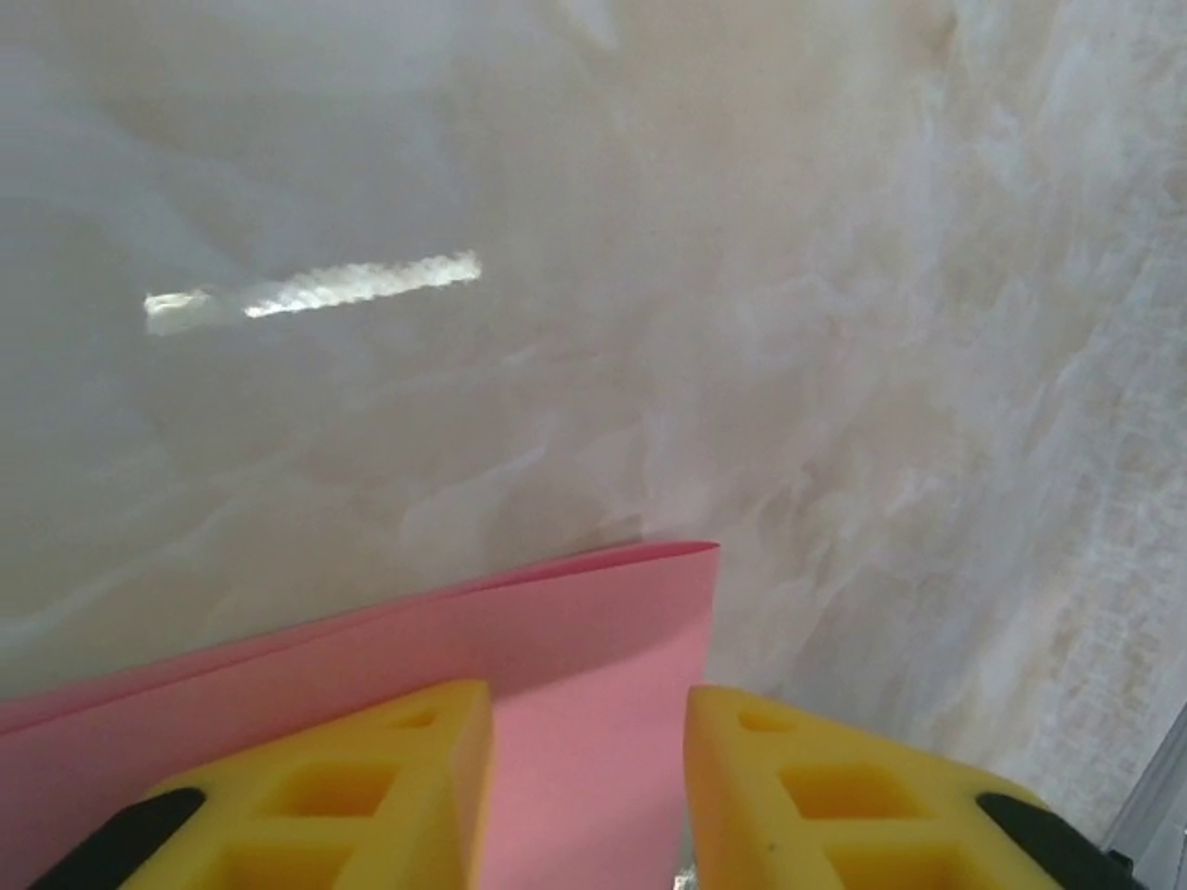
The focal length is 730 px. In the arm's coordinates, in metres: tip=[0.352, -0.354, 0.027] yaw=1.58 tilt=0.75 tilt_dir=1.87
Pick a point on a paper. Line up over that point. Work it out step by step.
Paper: at (587, 644)
Going straight down, the gripper lands at: (548, 691)
Error right in the picture ≈ 0.006 m
Error up in the picture ≈ 0.005 m
Picture right, in the arm's axes = (cos(yaw), sin(yaw)) = (cos(1.58), sin(1.58)) = (-0.009, 1.000)
Picture up, in the arm's axes = (-sin(yaw), cos(yaw)) = (-1.000, -0.009)
Move = error right × picture right + error up × picture up = 0.006 × (-0.009, 1.000) + 0.005 × (-1.000, -0.009) = (-0.005, 0.006) m
Target = tip + move = (0.352, -0.354) + (-0.005, 0.006) = (0.347, -0.348) m
Distance to move = √((-0.005)² + 0.006²) = 0.008 m
Lined up before the move (within 0.02 m)? 0.008 < 0.02, so yes
